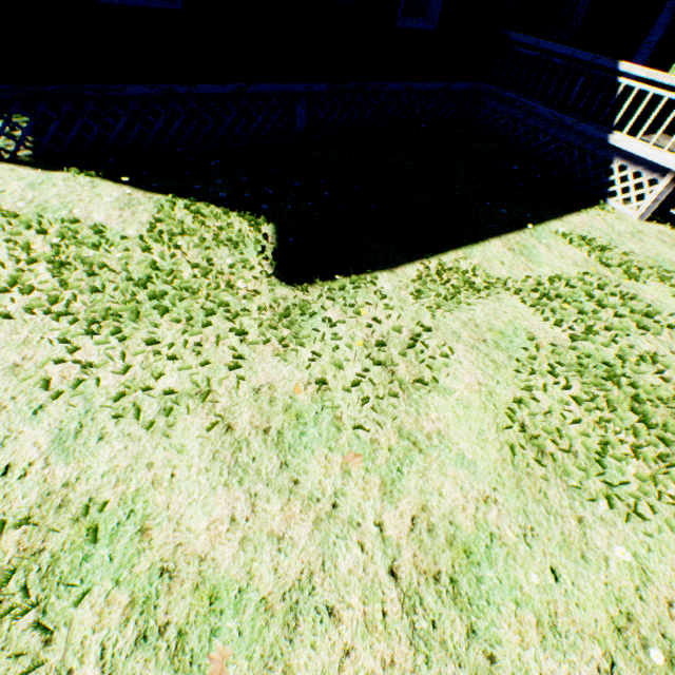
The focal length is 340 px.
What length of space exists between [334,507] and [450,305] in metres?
2.85

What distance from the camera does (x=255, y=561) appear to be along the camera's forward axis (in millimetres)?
2098

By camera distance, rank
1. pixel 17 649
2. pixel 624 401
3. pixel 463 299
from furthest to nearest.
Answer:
1. pixel 463 299
2. pixel 624 401
3. pixel 17 649

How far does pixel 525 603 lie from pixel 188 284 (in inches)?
150

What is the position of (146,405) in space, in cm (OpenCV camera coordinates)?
(-152, 54, 268)

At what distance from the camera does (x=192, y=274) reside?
3.61 m

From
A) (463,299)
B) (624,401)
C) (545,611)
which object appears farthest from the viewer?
(463,299)

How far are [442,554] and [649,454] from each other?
2.14m

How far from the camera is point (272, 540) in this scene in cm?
218

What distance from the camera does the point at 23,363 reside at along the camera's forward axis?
9.12 ft

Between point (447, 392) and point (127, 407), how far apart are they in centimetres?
272

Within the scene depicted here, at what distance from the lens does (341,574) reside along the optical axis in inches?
82.9

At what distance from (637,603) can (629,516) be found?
54 cm

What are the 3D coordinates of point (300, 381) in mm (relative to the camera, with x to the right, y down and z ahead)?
(-333, 389, 2998)

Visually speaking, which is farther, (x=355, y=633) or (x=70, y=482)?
(x=70, y=482)

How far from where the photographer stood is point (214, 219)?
4.60 m

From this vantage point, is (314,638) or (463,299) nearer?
(314,638)

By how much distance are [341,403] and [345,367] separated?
383mm

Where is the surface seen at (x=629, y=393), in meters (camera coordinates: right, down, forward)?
(2.83, 0.55, 3.27)

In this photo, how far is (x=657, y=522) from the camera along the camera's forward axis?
2.55 meters

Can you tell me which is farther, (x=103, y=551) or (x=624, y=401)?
(x=624, y=401)

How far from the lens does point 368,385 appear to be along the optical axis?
3.05 m

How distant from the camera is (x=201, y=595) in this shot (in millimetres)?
1964
